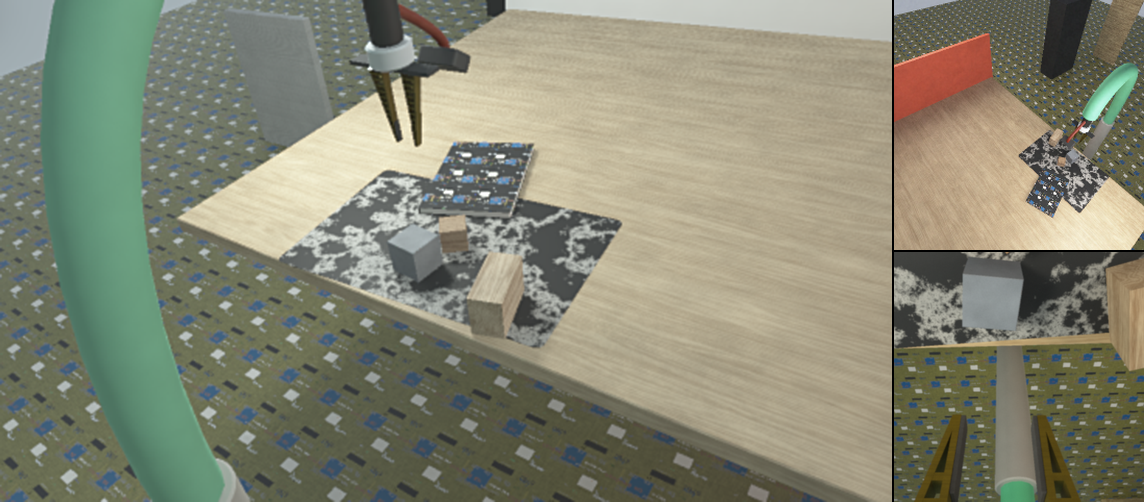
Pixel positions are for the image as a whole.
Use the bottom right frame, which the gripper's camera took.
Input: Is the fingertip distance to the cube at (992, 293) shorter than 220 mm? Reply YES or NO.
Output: YES.
